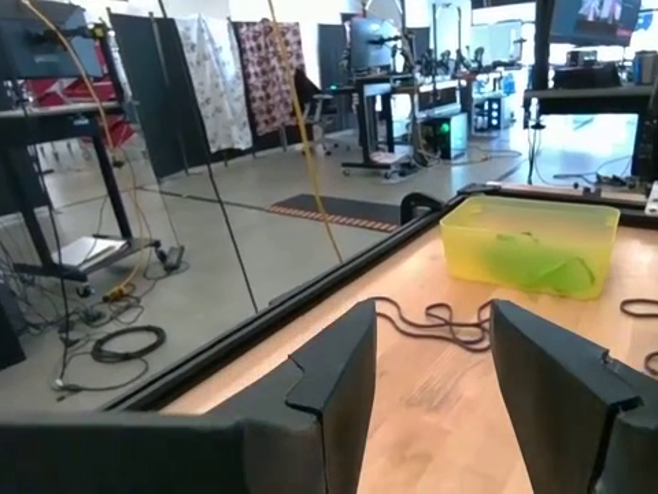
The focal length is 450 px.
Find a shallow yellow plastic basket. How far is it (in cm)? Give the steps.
Location: (531, 246)
Edges: (443, 239), (610, 254)
Size in the image = sqrt((610 - 443)**2 + (254 - 239)**2) = 168 px
Physical size ~ 17.3 cm
Depth = focal length * physical size / size in the image = 450 * 17.3 / 168 = 46.3 cm
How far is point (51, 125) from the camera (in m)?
2.28
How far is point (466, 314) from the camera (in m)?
0.45
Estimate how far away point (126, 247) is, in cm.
268.6
